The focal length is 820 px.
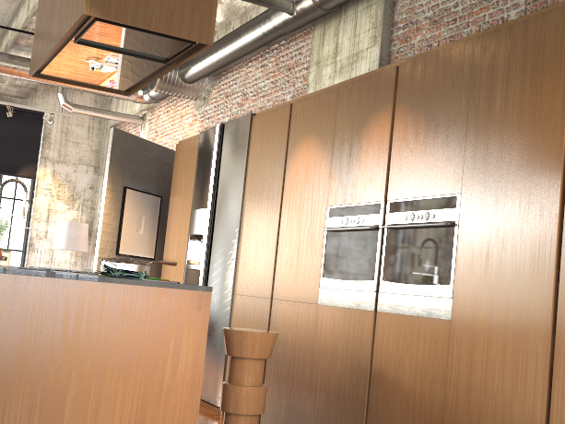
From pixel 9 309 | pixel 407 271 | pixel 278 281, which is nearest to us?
pixel 9 309

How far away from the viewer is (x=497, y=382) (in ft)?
14.9

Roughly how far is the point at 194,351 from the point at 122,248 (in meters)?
6.89

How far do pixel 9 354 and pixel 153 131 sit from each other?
11.4 metres

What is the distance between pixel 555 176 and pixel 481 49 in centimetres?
113

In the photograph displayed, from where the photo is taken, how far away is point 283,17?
9041mm

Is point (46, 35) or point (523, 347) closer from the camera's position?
point (523, 347)

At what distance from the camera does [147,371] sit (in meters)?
4.03

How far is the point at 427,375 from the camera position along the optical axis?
16.8 feet

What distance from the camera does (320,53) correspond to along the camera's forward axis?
8.97 meters

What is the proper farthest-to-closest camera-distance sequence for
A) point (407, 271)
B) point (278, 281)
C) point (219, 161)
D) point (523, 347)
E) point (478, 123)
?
point (219, 161) → point (278, 281) → point (407, 271) → point (478, 123) → point (523, 347)

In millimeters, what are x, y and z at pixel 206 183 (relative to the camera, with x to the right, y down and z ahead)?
(-841, -315, 9269)

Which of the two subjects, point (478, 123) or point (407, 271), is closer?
point (478, 123)

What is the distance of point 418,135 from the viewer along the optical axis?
5.58 meters

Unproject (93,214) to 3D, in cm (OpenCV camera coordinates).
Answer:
(-400, 5, 1777)

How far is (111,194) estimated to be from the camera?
418 inches

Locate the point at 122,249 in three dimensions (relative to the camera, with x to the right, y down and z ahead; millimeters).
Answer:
(-2077, 488, 10831)

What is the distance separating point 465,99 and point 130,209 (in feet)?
21.8

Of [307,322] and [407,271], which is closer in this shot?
[407,271]

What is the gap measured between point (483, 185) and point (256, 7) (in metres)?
6.69

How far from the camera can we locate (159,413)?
13.3ft

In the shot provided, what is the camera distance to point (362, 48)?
26.6ft

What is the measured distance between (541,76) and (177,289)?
2336 mm
